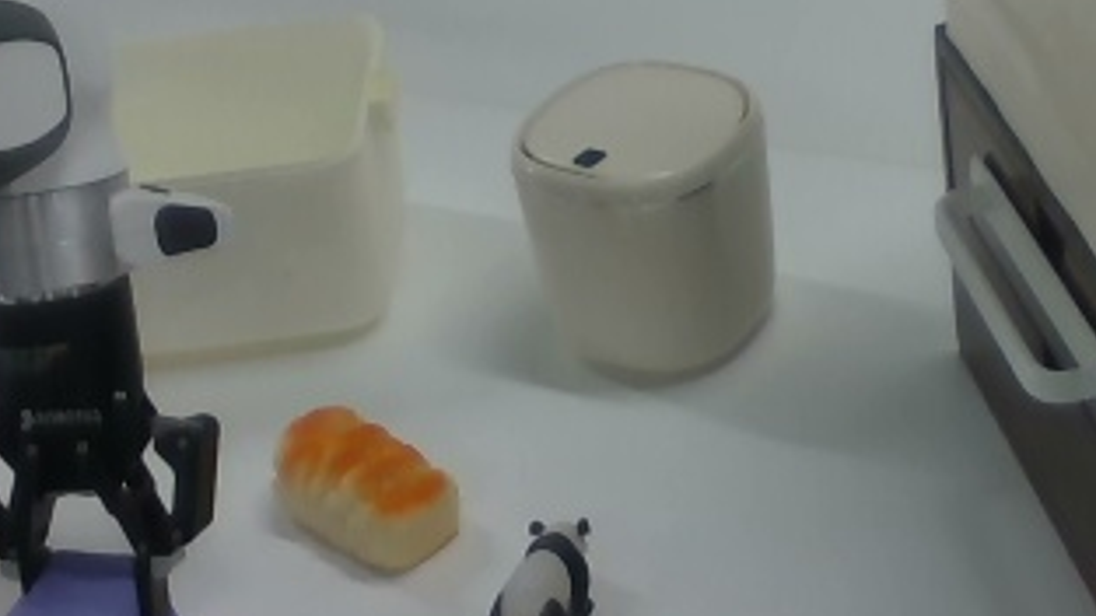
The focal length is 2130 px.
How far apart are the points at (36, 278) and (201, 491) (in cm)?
13.8
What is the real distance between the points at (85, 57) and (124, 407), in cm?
16.9
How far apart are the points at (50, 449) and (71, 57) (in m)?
0.194
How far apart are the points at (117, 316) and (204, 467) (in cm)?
8.5
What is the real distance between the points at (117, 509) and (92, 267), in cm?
12.1
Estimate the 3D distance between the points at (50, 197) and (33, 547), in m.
0.193
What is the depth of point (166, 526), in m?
1.023
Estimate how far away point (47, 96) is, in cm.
92.5
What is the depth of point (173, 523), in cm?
102.2
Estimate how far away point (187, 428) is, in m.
1.015
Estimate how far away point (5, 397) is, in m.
0.993
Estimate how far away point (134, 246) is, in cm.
100.0
